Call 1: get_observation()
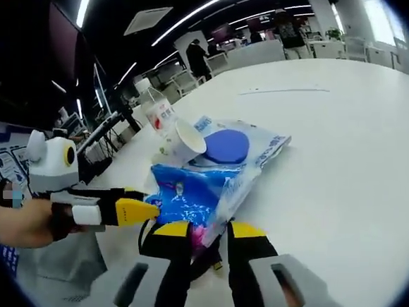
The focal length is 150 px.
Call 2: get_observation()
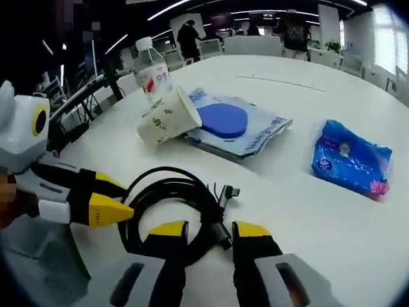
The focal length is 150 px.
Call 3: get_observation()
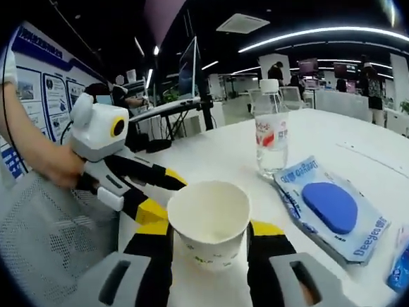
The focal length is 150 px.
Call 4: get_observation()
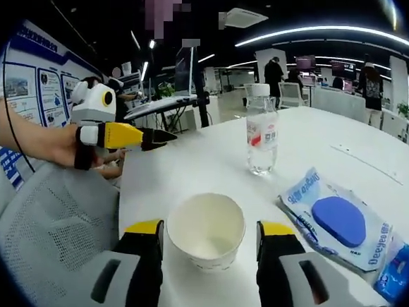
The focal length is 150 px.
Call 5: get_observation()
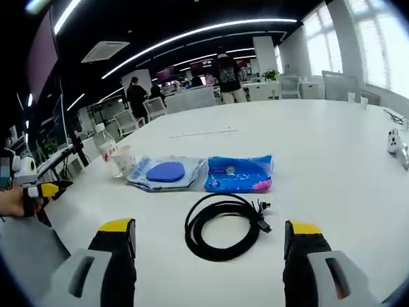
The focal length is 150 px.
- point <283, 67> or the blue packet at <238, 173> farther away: point <283, 67>
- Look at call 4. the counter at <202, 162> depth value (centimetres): 38
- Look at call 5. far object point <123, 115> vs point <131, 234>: point <123, 115>
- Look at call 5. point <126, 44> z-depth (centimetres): 239
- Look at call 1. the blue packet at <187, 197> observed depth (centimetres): 16
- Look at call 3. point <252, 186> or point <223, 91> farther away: point <223, 91>
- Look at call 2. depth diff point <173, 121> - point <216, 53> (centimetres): -223
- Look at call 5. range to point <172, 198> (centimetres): 28
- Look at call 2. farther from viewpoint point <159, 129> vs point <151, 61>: point <151, 61>
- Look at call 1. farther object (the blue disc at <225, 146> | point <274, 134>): blue disc at <225, 146>
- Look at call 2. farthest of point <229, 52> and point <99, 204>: point <229, 52>
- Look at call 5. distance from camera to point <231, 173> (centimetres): 29
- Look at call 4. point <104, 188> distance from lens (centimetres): 26
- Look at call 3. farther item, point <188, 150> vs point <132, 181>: point <188, 150>
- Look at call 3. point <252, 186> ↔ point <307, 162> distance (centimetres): 12
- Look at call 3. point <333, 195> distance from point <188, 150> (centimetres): 41
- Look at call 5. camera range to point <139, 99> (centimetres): 309
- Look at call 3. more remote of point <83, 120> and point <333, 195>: point <333, 195>
